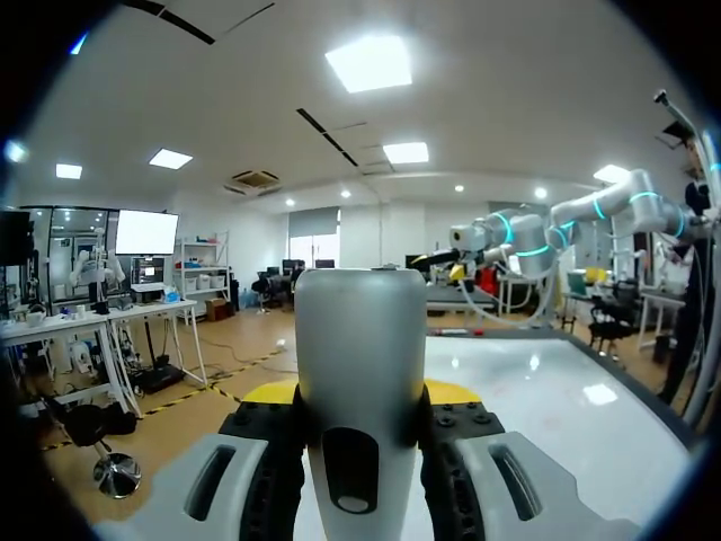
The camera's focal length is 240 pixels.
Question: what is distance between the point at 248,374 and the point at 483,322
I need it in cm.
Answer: approx. 355 cm

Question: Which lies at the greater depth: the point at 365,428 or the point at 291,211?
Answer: the point at 291,211

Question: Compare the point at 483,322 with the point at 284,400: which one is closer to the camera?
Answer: the point at 284,400

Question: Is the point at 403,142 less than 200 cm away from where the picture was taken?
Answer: no

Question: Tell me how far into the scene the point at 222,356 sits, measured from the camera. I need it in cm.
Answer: approx. 224 cm

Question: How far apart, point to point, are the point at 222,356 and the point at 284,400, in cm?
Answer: approx. 280 cm

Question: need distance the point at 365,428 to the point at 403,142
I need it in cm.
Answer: approx. 336 cm

